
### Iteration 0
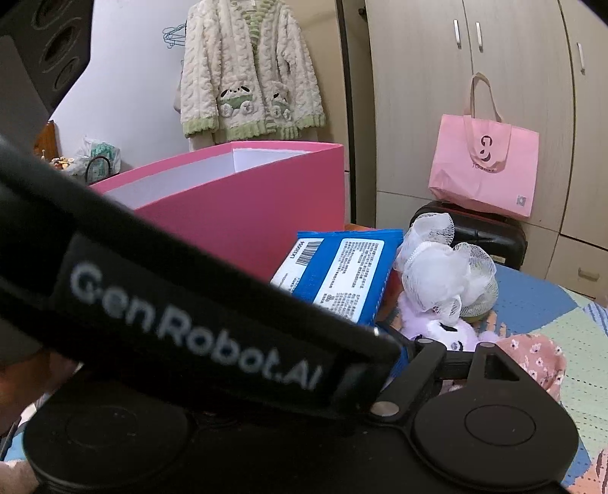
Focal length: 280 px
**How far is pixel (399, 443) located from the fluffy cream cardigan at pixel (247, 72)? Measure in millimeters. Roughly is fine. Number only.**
1054

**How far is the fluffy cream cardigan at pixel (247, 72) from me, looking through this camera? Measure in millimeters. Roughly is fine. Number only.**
807

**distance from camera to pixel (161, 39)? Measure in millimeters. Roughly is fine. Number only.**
991

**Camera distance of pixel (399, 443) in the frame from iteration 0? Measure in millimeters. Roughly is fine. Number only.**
46


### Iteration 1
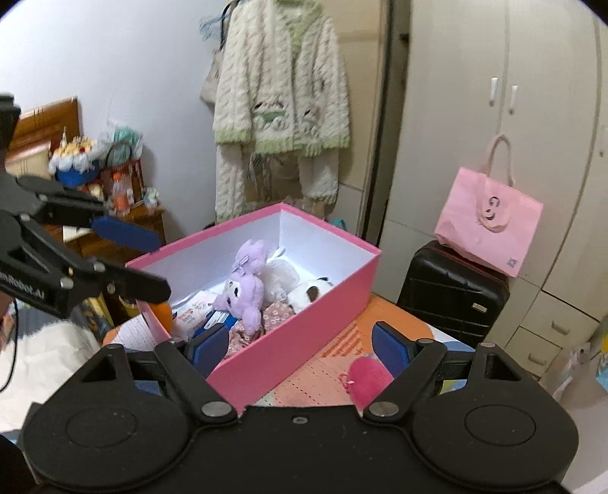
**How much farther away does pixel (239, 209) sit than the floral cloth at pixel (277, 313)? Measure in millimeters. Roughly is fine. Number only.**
741

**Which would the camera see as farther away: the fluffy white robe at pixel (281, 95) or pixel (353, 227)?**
pixel (353, 227)

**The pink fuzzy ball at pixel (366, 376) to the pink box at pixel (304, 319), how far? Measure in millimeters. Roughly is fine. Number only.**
99


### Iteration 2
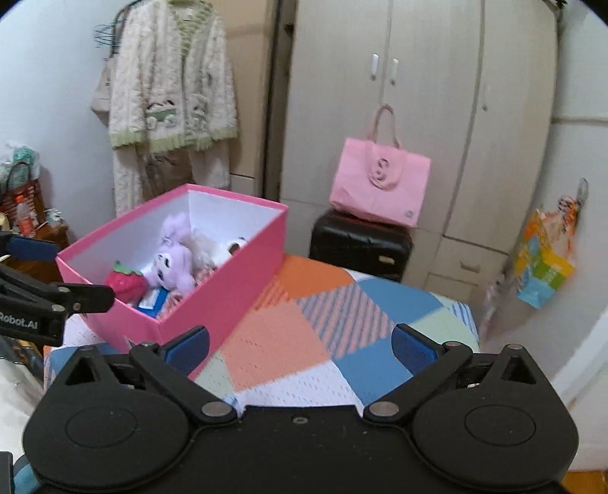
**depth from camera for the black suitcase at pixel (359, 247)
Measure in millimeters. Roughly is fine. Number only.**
933

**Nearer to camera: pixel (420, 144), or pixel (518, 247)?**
pixel (518, 247)

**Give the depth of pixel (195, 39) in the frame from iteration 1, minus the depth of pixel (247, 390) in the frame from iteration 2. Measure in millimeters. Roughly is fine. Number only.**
747

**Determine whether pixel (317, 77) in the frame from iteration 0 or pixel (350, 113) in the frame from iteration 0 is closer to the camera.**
pixel (350, 113) in the frame from iteration 0

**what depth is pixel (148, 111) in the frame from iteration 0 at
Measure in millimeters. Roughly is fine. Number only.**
1151

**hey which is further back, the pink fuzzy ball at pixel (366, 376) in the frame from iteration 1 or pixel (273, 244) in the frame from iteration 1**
pixel (273, 244) in the frame from iteration 1

